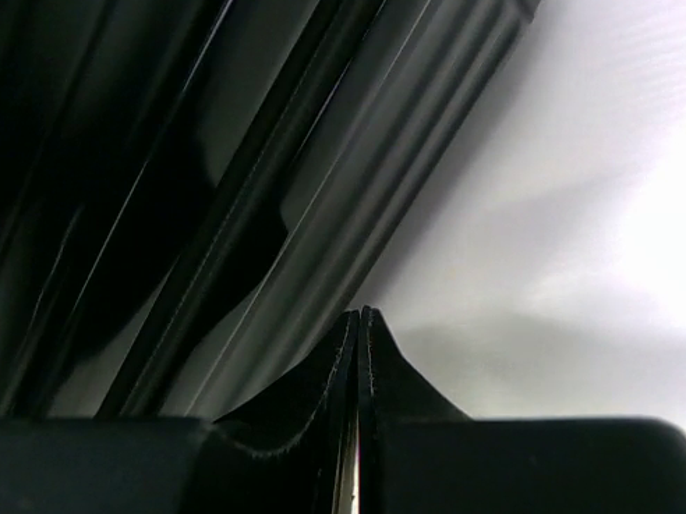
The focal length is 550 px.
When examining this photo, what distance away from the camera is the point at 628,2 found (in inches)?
7.17

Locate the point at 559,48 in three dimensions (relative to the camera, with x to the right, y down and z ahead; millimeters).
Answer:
(79, -76, 193)

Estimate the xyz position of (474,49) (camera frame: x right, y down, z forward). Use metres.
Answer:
(0.043, -0.068, 0.178)

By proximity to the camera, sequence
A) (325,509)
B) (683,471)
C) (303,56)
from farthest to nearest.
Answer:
1. (303,56)
2. (325,509)
3. (683,471)

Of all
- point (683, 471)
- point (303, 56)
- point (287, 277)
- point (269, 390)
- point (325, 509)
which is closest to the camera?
point (683, 471)

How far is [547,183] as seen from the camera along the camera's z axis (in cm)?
19.3

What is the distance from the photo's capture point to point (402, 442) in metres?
0.03

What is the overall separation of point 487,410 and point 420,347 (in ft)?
0.11

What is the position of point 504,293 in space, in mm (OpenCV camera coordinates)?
(59, 13, 199)

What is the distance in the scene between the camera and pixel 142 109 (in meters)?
0.11

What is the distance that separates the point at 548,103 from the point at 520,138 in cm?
1.6

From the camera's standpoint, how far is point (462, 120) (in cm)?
20.4

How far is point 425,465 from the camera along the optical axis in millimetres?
31

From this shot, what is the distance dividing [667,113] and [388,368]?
0.14 m

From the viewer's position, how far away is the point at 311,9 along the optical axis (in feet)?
0.40

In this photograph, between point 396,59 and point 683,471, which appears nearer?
point 683,471

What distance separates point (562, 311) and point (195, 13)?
0.15 meters

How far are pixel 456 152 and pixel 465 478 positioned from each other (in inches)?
7.55

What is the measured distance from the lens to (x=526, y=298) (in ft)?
0.64

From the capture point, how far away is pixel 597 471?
3.0 cm

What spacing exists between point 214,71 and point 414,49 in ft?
0.21

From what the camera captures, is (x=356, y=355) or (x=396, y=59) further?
(x=396, y=59)
